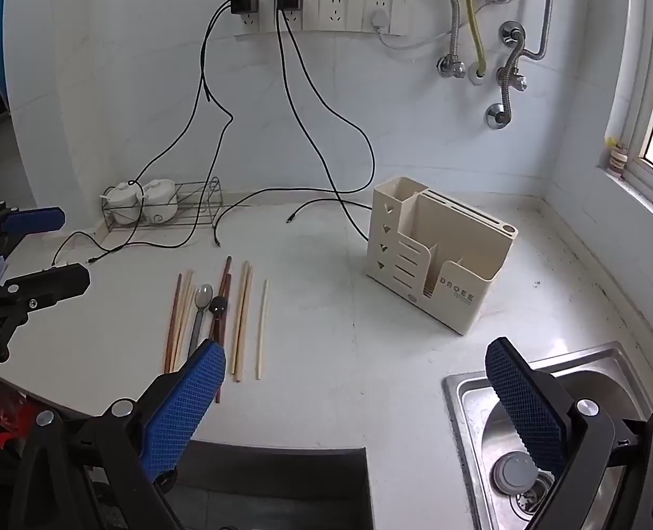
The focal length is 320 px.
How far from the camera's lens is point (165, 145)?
669mm

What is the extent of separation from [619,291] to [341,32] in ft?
2.60

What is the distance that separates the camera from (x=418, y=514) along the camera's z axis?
0.880 ft

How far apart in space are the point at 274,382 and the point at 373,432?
0.481 ft

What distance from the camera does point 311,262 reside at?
1.971 ft

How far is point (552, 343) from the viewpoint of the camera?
0.44 metres

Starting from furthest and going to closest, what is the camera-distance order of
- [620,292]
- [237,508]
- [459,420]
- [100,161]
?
[237,508] → [100,161] → [620,292] → [459,420]

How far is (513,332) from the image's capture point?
1.514 feet

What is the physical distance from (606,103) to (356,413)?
31.75 inches

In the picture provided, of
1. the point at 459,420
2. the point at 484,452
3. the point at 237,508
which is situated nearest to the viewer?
the point at 459,420

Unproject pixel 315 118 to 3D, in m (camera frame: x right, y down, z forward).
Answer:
(-0.028, -0.314, 0.645)

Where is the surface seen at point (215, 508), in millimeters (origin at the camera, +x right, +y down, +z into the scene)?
(-398, 823, 815)

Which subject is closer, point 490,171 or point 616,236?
point 616,236

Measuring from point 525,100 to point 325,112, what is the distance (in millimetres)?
479

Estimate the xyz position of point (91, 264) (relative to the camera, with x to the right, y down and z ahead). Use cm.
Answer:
(-54.4, 0.4, 59.6)

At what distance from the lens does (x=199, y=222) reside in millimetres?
713

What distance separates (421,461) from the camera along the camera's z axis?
32.0 centimetres

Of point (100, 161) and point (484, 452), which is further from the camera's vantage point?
point (100, 161)

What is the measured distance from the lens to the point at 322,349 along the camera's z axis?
1.490 ft

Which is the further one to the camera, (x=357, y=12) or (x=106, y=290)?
(x=106, y=290)

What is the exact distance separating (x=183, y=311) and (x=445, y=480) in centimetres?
46.5

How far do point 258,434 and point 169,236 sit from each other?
0.50 meters

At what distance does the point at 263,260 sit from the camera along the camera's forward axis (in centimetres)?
60.8
